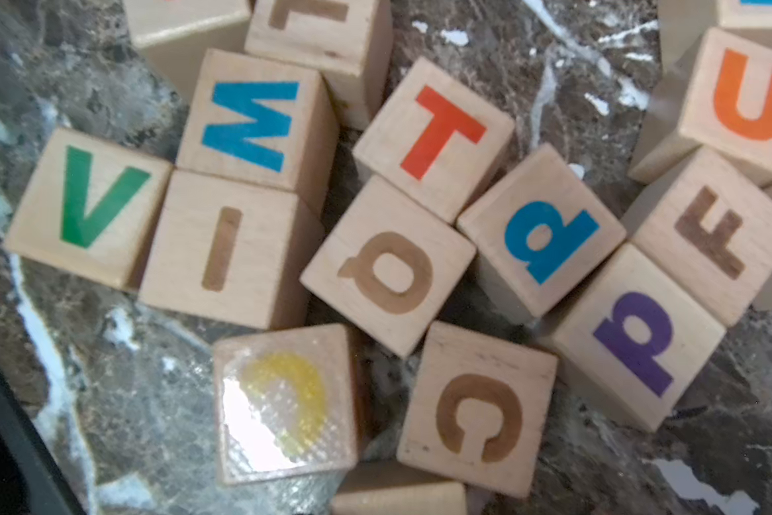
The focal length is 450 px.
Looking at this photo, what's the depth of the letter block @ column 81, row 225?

roughly 102 millimetres

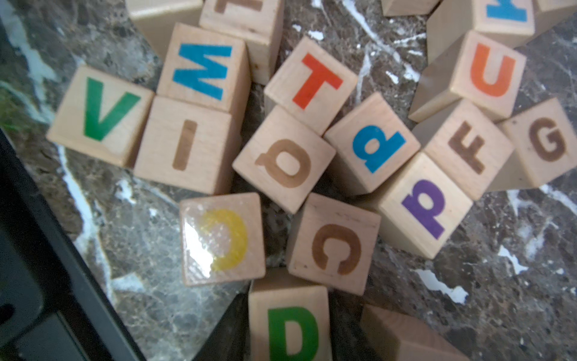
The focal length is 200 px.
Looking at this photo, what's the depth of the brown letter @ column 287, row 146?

roughly 79 millimetres

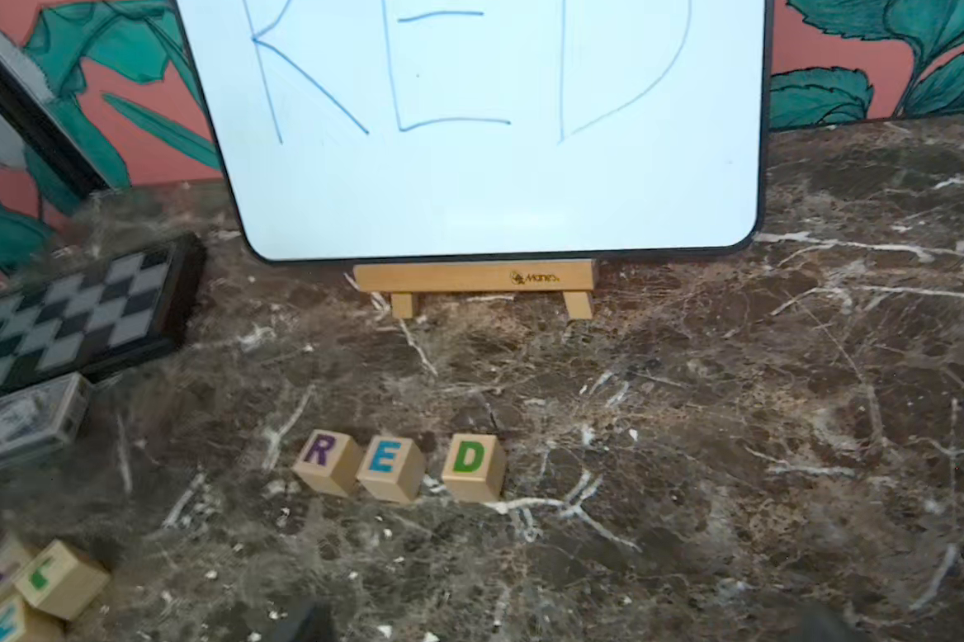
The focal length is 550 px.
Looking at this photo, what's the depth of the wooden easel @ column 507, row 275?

roughly 426 millimetres

